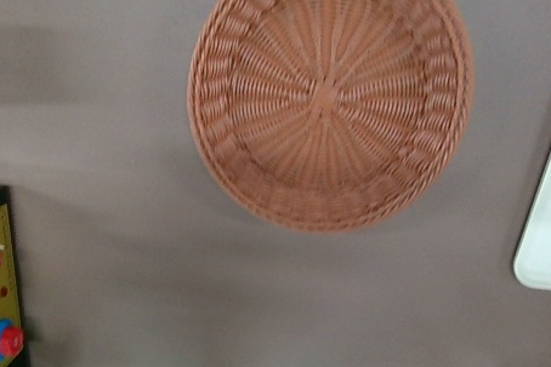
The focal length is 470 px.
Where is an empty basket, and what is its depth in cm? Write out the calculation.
Pixel: (330, 89)
Edges: (187, 93), (472, 93)
Span in pixels = 472 - 187 = 285 px
Physical span ≈ 29.2 cm
Depth = focal length × physical span / span in pixels = 470 × 29.2 / 285 = 48.2 cm
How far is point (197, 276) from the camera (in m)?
0.653
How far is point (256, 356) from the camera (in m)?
0.694
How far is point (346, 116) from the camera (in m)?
0.535
